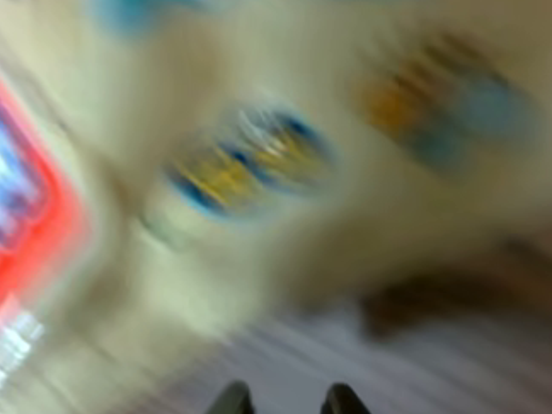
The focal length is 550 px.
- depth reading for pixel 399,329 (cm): 11.0
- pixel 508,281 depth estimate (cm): 9.9
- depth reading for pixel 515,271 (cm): 9.8
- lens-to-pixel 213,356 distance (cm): 12.7
